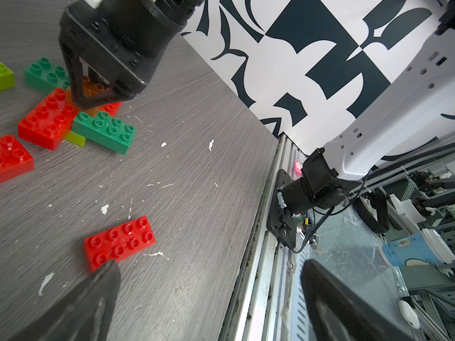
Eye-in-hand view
Edge to edge, how wide is the green brick at [104, 129] (millimeters)? Just the number.
Answer:
35
